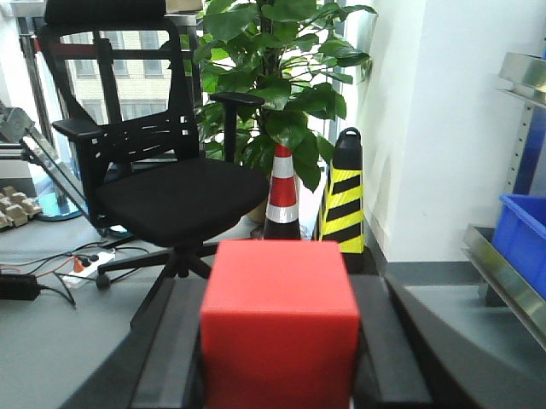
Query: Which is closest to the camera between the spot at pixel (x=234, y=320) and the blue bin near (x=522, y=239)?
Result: The spot at pixel (x=234, y=320).
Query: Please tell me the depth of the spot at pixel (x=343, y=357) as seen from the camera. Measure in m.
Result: ~0.081 metres.
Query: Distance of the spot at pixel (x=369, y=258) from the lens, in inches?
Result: ~70.5 inches.
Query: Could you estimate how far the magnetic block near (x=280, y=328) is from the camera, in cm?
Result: ~7.9 centimetres.
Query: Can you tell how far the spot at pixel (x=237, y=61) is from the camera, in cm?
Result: ~165.8 centimetres.
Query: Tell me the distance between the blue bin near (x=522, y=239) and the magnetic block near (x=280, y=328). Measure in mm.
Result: ~1295 millimetres.
